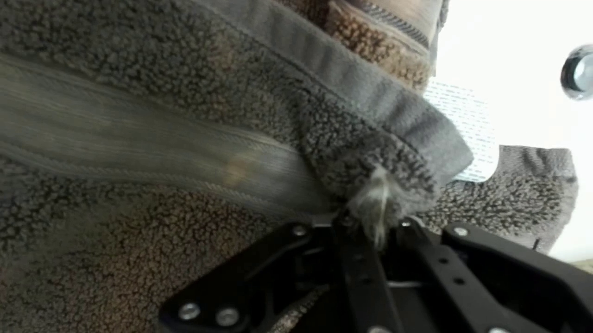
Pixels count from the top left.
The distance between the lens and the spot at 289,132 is 16.1 cm.
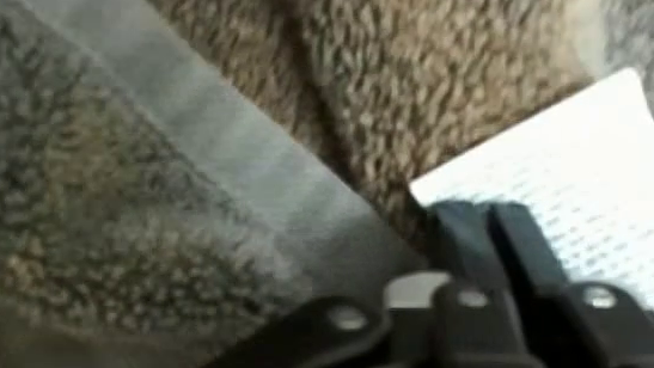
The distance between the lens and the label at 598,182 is 17.6 cm.
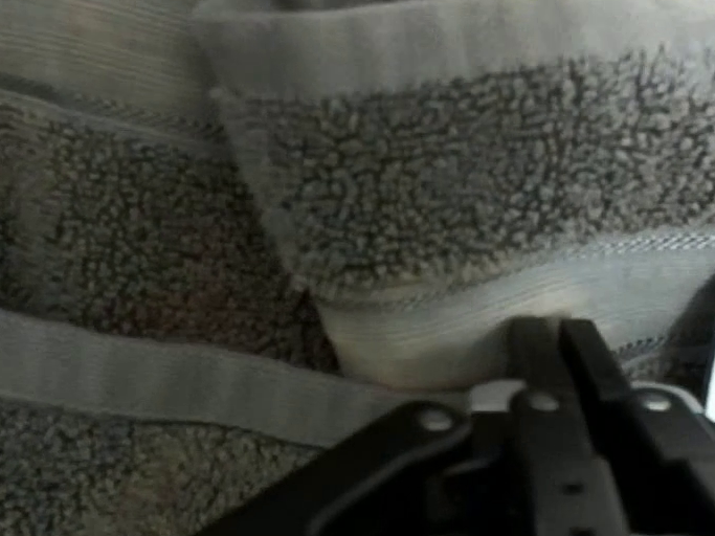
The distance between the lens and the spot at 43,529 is 17.8 cm.
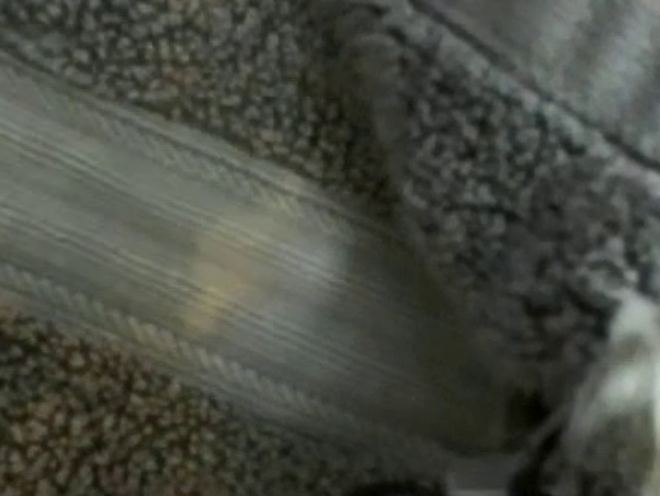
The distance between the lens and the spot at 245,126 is 15.9 cm.
